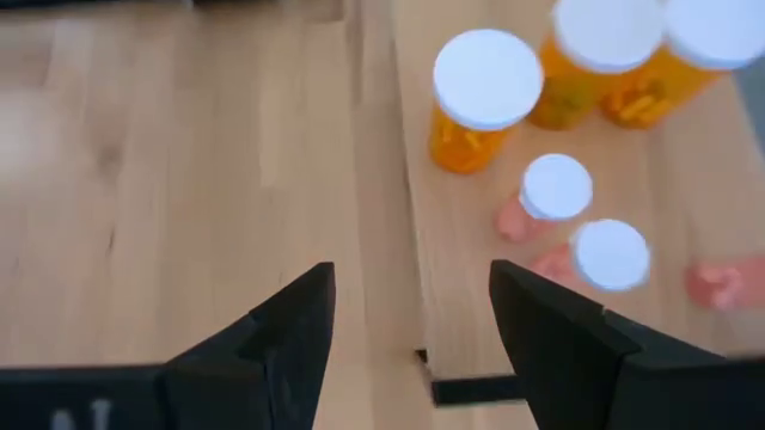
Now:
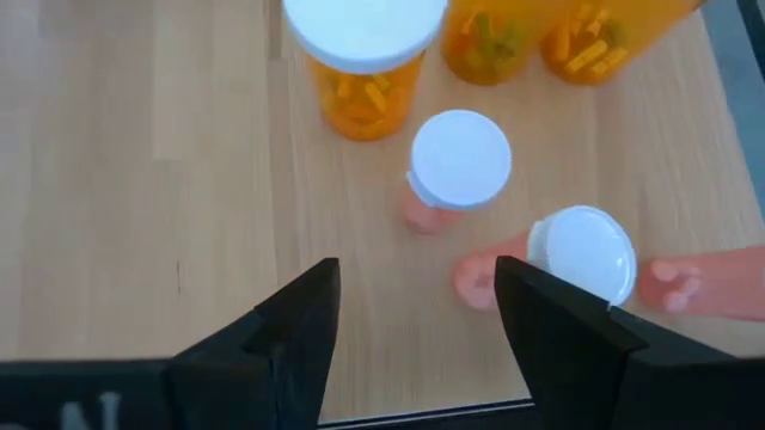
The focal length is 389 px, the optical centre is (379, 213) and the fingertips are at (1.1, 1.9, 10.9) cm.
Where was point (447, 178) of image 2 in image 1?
[550, 199]
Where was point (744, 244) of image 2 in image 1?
out of view
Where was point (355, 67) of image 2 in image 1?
[481, 126]
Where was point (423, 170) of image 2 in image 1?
[535, 194]
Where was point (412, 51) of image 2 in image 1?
[523, 115]
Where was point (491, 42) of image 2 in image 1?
[561, 99]
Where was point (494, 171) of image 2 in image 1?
[580, 194]
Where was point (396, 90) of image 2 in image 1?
[491, 137]
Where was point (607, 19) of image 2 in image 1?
[652, 78]
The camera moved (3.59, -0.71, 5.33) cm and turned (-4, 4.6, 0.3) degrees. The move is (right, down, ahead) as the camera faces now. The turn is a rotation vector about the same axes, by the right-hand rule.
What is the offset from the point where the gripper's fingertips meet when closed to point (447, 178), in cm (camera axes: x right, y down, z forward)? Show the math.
Same point in image 1: (550, 199)
Lens distortion: small
Corrected for the turn = (550, 199) rotated by (4, -4.6, -0.3) degrees = (515, 172)
Disparity in x = 515 - 447 = 68 px
Pixels from centre = 515 - 379 = 136 px
Depth = (focal length * move right - pixels from centre * move ahead) / disparity = (389 * 3.59 - 136 * 5.33) / 68 = (1396.51 - 724.88) / 68 = 671.63 / 68 = 9.9 cm
Right of the camera = (x - centre x) * depth / focal length = (447 - 379) * 9.9 / 389 = 1.7 cm
Down from the camera = (y - centre y) * depth / focal length = (178 - 213) * 9.9 / 389 = -0.9 cm
From the fingertips = (right, down, depth) - fingertips = (1.7, -0.9, 9.9) - (1.1, 1.9, 10.9) = (0.6, -2.8, -1.0) cm
Between the fingers? no
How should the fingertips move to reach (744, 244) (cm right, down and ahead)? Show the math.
Same point in image 1: out of view, so can't triangulate
Depth by eye ≈ 16.1 cm
Right of the camera ≈ 15.3 cm
Down from the camera ≈ 1.3 cm
From the fingertips = (right, down, depth) - fingertips = (15.3, 1.3, 16.1) - (1.1, 1.9, 10.9) = (14.2, -0.6, 5.2) cm
Between the fingers? no
